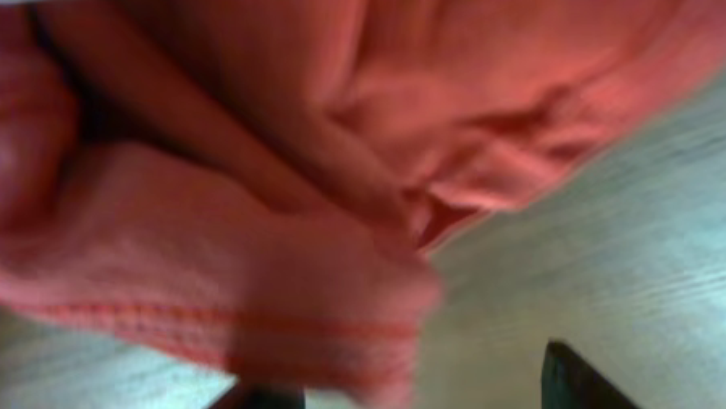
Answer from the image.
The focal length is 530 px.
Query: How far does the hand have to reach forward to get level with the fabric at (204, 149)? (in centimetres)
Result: 0.9 cm
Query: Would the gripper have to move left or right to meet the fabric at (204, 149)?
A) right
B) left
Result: B
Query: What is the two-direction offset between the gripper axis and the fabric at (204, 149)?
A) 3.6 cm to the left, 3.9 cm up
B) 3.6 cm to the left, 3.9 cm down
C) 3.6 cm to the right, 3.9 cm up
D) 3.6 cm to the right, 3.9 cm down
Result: A
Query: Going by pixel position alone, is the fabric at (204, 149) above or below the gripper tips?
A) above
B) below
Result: A
